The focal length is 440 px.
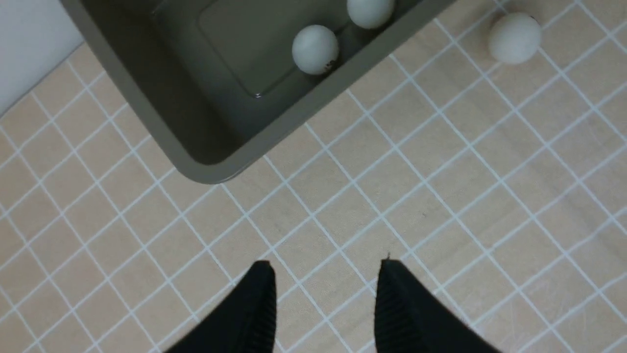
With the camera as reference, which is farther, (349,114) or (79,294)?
(79,294)

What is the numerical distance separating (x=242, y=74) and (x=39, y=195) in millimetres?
237

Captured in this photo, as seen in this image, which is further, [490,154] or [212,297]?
[212,297]

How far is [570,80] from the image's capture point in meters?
0.37

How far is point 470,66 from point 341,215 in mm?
172

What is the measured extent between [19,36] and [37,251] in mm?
205

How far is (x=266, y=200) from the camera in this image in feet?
1.33

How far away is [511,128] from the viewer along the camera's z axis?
0.38 m

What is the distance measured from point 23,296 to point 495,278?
44.7 cm

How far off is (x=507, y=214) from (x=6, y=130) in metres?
0.49

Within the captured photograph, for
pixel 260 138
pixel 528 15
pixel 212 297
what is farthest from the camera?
pixel 212 297

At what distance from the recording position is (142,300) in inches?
16.57

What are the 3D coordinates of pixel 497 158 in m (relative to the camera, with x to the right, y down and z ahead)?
(0.156, -0.020, 0.378)

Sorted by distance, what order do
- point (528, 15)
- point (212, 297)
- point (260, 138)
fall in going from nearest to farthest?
point (260, 138), point (528, 15), point (212, 297)

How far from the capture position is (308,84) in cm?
40.3

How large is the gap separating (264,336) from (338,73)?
0.25 metres

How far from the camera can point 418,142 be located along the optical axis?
15.30 inches

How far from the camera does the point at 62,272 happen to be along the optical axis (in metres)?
0.43

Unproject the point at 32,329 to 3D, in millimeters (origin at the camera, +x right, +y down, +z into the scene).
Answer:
(-279, 145, 436)

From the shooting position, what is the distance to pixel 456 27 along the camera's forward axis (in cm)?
38.7

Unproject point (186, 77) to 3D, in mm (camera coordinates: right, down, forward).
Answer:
(-120, -97, 413)

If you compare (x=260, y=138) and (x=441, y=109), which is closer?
(x=260, y=138)

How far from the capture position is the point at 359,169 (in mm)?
395
